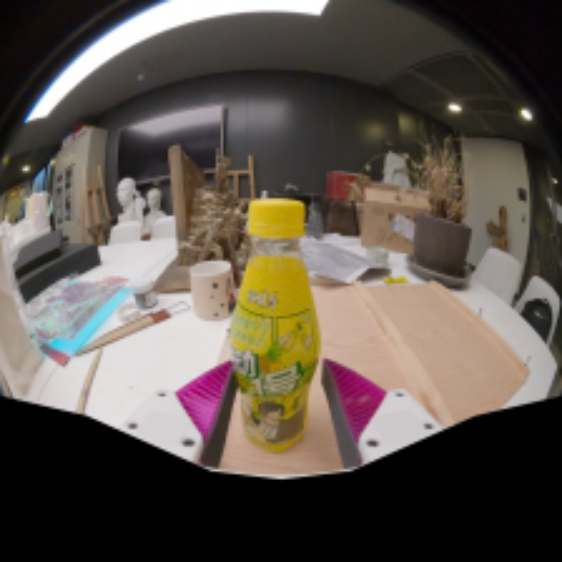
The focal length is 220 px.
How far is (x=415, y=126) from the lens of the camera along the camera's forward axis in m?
2.290

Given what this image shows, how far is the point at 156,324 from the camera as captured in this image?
1.258 feet

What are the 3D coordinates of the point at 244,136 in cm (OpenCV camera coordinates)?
(-42.9, -167.4, 213.5)

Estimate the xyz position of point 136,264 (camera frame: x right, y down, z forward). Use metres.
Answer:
(-0.558, -0.060, 0.712)

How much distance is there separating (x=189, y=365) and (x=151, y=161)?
2.750m

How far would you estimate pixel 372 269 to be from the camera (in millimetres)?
680

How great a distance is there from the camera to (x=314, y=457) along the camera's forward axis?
0.167 metres

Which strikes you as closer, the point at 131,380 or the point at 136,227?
the point at 131,380

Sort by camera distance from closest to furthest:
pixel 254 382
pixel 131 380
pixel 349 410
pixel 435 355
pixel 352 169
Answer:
pixel 349 410 < pixel 254 382 < pixel 131 380 < pixel 435 355 < pixel 352 169

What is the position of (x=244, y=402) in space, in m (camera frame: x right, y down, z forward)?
(-0.029, 0.098, 0.154)

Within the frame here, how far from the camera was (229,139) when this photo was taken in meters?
2.127

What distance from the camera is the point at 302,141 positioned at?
87.34 inches

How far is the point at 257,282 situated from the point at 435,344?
0.380m

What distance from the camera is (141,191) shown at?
7.197 ft

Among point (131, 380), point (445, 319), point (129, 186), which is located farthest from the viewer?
point (129, 186)

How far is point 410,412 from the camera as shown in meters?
0.077

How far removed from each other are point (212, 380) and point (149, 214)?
2.665 meters

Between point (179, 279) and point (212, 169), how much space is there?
2135mm

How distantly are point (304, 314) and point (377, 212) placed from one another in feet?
2.978

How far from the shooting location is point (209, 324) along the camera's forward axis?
0.394 metres

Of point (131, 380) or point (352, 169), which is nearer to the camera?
point (131, 380)

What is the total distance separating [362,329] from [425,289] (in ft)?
1.034

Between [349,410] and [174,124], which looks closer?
[349,410]
